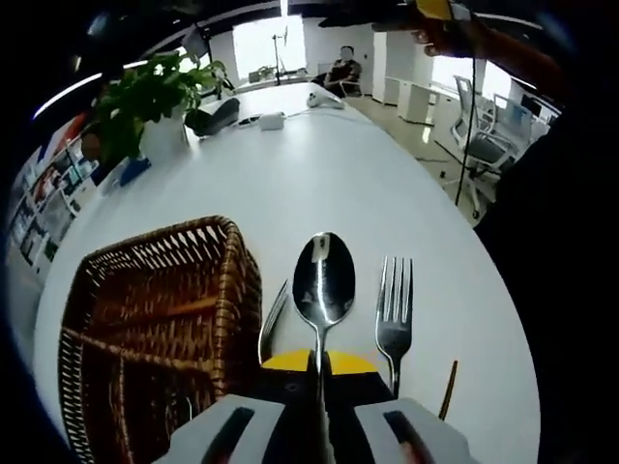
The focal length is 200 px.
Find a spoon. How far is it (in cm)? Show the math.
Pixel: (323, 284)
Endpoints: (297, 310), (348, 310)
Size in pixels = 348 − 297 = 51 px
Real size ≈ 3.3 cm
Depth = focal length × real size ÷ size in pixels = 200 × 3.3 ÷ 51 = 12.9 cm
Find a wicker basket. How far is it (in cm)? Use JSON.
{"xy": [162, 319], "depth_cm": 12.7}
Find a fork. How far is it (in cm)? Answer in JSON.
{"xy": [394, 313], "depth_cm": 13.5}
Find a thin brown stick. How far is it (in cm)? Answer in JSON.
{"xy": [455, 366], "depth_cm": 10.5}
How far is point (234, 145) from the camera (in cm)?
34.7
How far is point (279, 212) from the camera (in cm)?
20.7
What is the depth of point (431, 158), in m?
1.763
